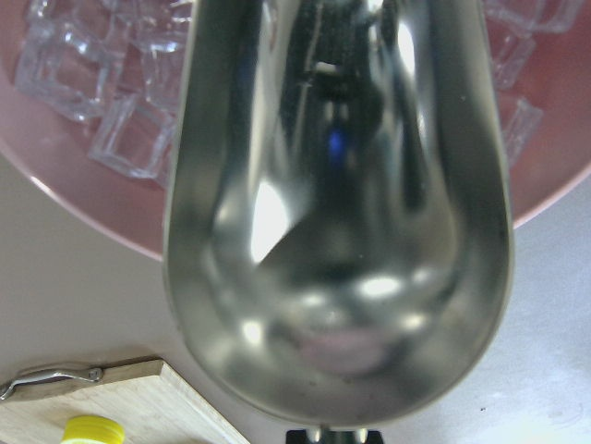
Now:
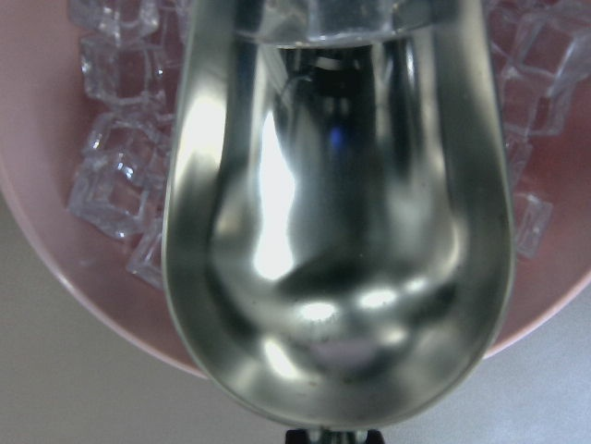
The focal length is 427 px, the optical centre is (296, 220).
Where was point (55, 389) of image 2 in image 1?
[63, 271]
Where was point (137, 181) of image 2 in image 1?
[92, 57]
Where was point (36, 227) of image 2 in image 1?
out of view
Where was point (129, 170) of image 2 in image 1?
[82, 44]
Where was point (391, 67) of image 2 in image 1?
moved
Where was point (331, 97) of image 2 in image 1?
moved
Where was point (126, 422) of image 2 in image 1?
[135, 299]
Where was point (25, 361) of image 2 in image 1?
[29, 245]
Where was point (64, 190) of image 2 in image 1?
[11, 67]
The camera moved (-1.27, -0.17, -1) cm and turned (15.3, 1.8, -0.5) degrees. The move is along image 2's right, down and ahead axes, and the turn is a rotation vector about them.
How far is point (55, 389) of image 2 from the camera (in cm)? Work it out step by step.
In image 1: (63, 271)
Lens distortion: small
With the camera's turn undone = (63, 271) rotated by (-15.3, -1.8, 0.5) degrees = (27, 393)
Disparity in x = 27 − 55 = -28 px
Pixels from centre = 27 − 296 = -269 px
Depth = (focal length × move right − pixels from centre × move ahead) / disparity = (427 × (-1.27) − (-269) × (-1)) / (-28) = (-542.29 − 269) / (-28) = -811.29 / (-28) = 29.0 cm
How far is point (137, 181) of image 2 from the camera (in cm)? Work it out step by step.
In image 1: (92, 57)
Lens distortion: small
With the camera's turn undone = (92, 57) rotated by (-15.3, -1.8, 0.5) degrees = (90, 175)
Disparity in x = 90 − 137 = -47 px
Pixels from centre = 90 − 296 = -206 px
Depth = (focal length × move right − pixels from centre × move ahead) / disparity = (427 × (-1.27) − (-206) × (-1)) / (-47) = (-542.29 − 206) / (-47) = -748.29 / (-47) = 15.9 cm
